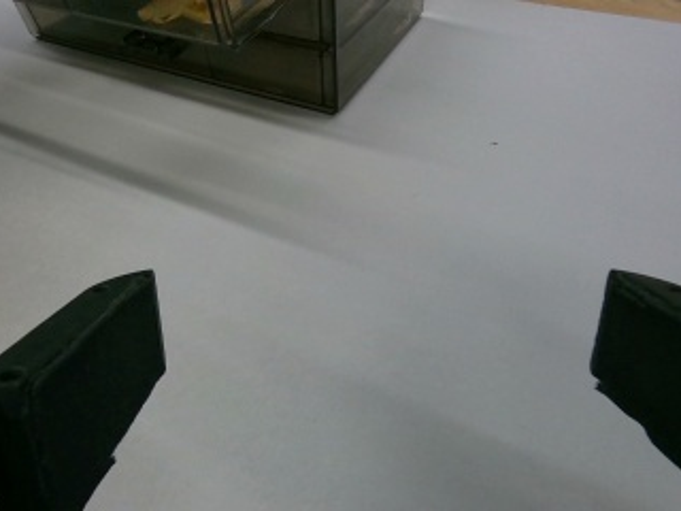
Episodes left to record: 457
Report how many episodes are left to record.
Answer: 457 episodes
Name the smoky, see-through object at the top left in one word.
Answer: Drawers
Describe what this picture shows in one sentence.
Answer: Two dark gripper fingers are spread apart over a white surface, with a translucent smoky-grey drawer unit holding something yellowish at the top left.
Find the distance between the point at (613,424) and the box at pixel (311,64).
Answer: 19.5 centimeters
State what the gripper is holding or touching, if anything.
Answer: Nothing, it is empty
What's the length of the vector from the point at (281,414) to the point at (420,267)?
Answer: 7.5 centimeters
